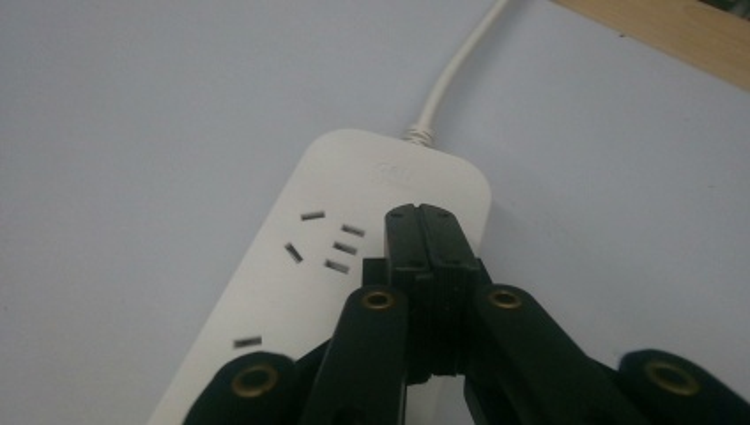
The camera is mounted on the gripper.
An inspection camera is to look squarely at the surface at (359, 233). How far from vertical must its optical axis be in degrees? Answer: 1
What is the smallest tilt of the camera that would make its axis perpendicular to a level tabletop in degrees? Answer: 29
